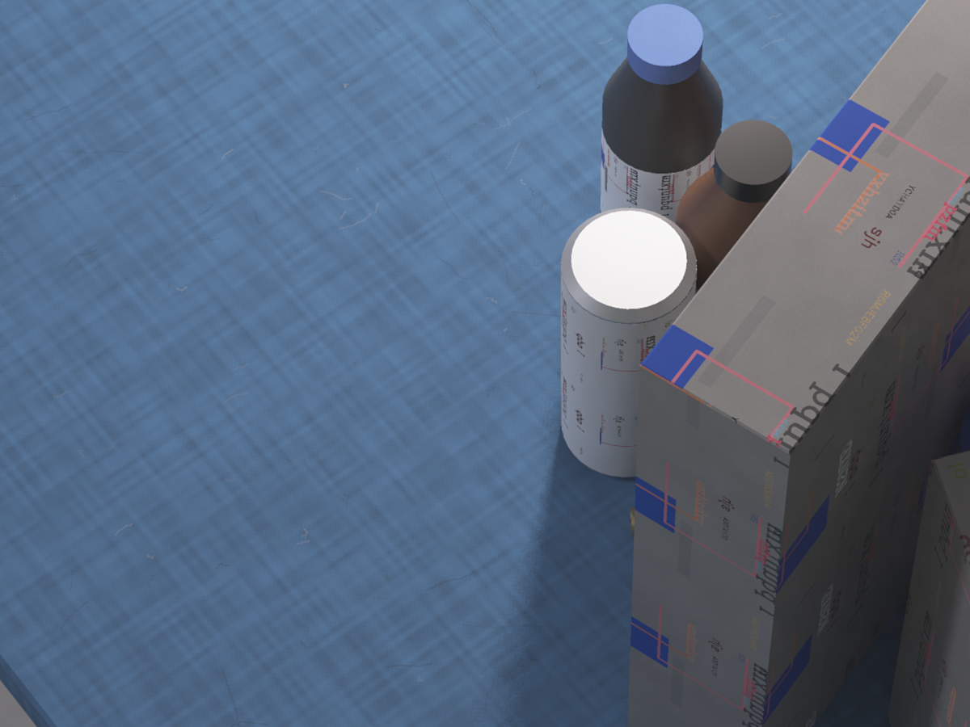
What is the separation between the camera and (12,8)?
5.681 ft

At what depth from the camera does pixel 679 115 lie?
1.54 meters

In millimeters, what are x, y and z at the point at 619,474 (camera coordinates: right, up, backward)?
(56, -46, -1598)

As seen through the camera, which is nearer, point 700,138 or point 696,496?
point 696,496

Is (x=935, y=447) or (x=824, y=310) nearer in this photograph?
(x=824, y=310)

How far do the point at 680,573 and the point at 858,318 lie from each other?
5.75 inches

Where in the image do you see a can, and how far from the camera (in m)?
(616,326), 1.495 m

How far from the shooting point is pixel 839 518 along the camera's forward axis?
1.39m

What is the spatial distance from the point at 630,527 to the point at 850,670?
0.11m

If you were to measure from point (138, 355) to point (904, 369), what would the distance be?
40.9cm

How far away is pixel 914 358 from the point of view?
1361mm

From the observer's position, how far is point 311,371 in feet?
5.36

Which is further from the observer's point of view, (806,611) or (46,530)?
(46,530)

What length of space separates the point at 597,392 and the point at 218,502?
0.17m

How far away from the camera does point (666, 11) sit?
1533 millimetres

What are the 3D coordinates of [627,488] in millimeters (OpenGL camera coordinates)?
(59, -52, -1603)

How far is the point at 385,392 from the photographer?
1.63 meters

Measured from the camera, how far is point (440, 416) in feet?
5.32
